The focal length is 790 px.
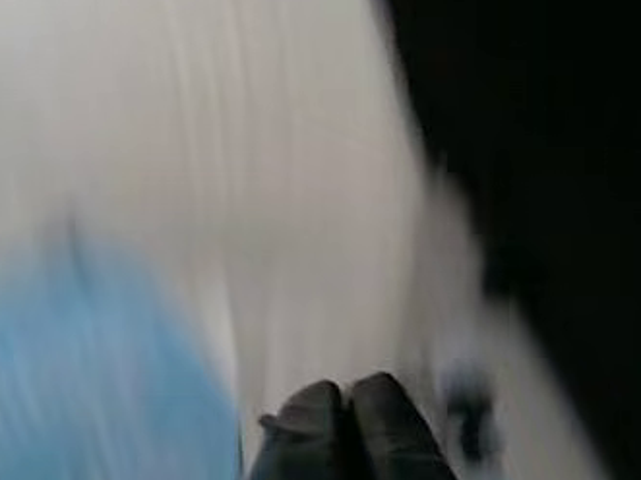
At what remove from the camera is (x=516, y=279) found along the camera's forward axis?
0.87 m

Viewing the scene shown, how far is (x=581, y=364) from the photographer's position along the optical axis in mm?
807

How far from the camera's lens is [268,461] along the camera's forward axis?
79 millimetres

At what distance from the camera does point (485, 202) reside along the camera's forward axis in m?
0.91

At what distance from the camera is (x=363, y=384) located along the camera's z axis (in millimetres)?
105
